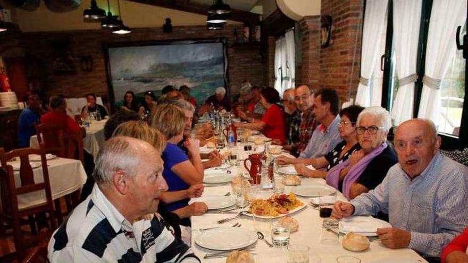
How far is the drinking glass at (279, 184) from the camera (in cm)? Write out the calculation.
Edge pixels: (279, 175), (278, 194)
Actual span ≈ 11.1 cm
Span in the image = √((279 - 278)² + (194 - 175)²) = 19 px
Focal length ≈ 340 px
Depth = focal length × actual span / span in the image = 340 × 11.1 / 19 = 198.6 cm
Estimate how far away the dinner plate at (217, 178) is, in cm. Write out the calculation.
Edge pixels: (203, 179), (234, 177)
Actual span ≈ 22.2 cm
Span in the image = √((234 - 203)² + (179 - 177)²) = 31 px
Depth = focal length × actual span / span in the image = 340 × 22.2 / 31 = 243.5 cm
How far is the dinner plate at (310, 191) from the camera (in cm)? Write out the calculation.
Edge pixels: (290, 191), (336, 190)
Actual span ≈ 27.9 cm
Span in the image = √((336 - 290)² + (191 - 190)²) = 46 px
Depth = focal length × actual span / span in the image = 340 × 27.9 / 46 = 206.2 cm
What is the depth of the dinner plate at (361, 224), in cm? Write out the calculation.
Edge pixels: (339, 221), (391, 226)
Actual span ≈ 24.4 cm
Span in the image = √((391 - 339)² + (226 - 221)²) = 52 px
Depth = focal length × actual span / span in the image = 340 × 24.4 / 52 = 159.5 cm
